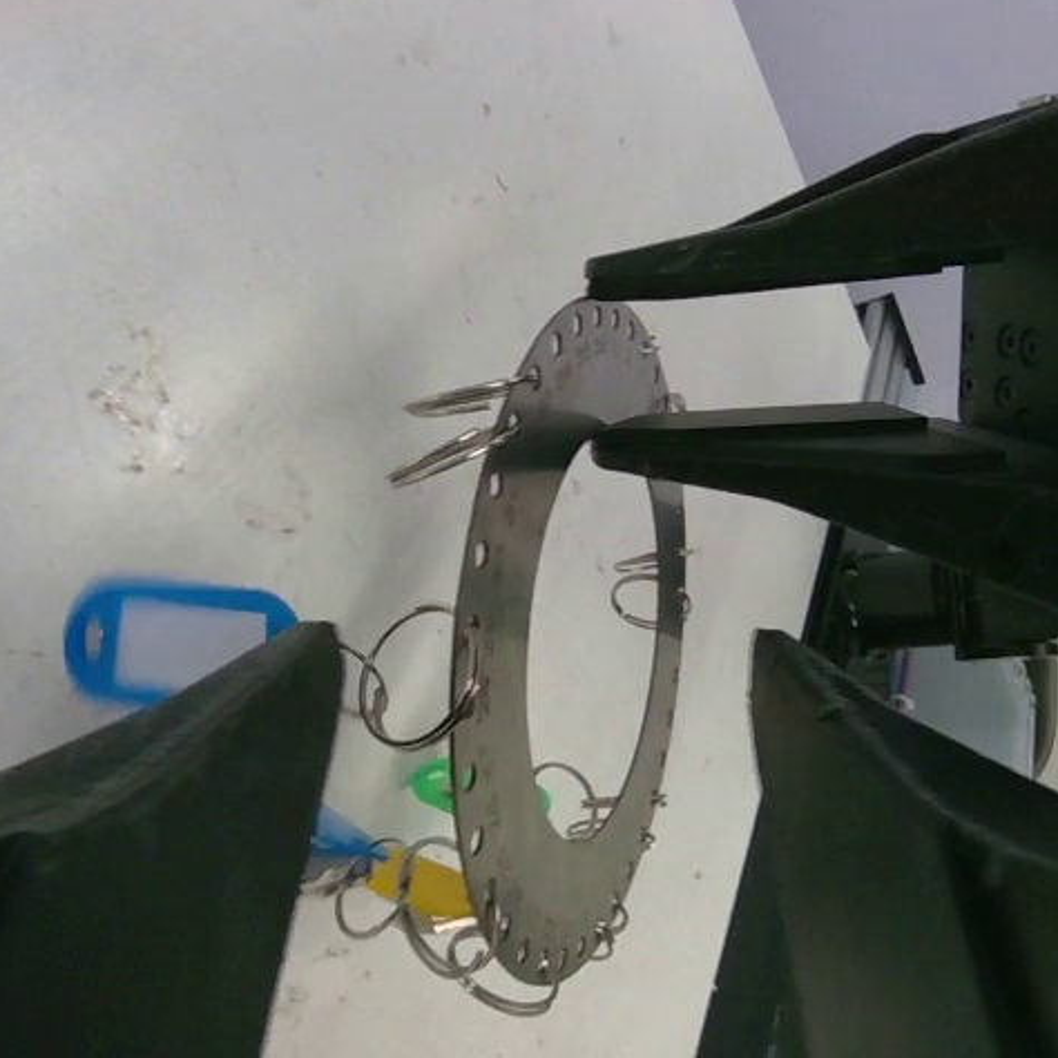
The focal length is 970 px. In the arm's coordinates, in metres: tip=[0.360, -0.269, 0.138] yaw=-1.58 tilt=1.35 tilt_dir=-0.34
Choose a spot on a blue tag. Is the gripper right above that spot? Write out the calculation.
Blue tag: pixel (177, 641)
Going straight down, the gripper lands at: (514, 647)
Gap right in the image ≈ 0.018 m (measured in the arm's xy plane; from this camera angle, the point appears left of the landing spot)
Gap up in the image ≈ 0.015 m
Image right, in the arm's axes = (cos(yaw), sin(yaw)) = (cos(-1.58), sin(-1.58)) = (-0.009, -1.000)
Image up, in the arm's axes = (-sin(yaw), cos(yaw)) = (1.000, -0.009)
Move = gap right × image right + gap up × image up = 0.018 × (-0.009, -1.000) + 0.015 × (1.000, -0.009) = (0.015, -0.018) m
Target = tip + move = (0.360, -0.269) + (0.015, -0.018) = (0.375, -0.287) m
Length of the move = √(0.015² + (-0.018)²) = 0.023 m
Lined up (within 0.02 m)? 0.023 ≥ 0.02, so no
